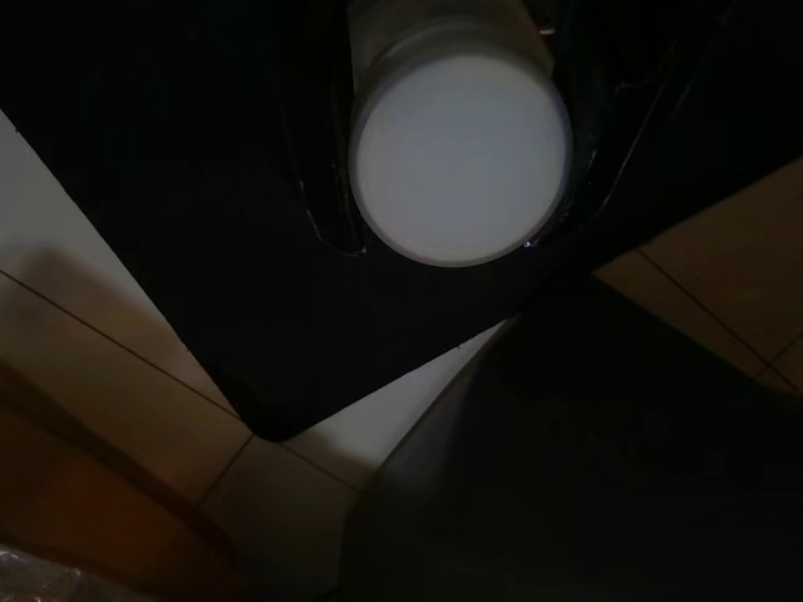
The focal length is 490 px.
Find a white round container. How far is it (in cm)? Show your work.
Pixel: (461, 156)
Endpoints: (350, 133), (571, 133)
Apparent size = 571 - 350 = 221 px
Real size ≈ 3.6 cm
Distance = focal length × real size / apparent size = 490 × 3.6 / 221 = 8.0 cm
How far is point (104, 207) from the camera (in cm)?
67.0
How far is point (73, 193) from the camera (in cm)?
66.2
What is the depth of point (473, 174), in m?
0.08
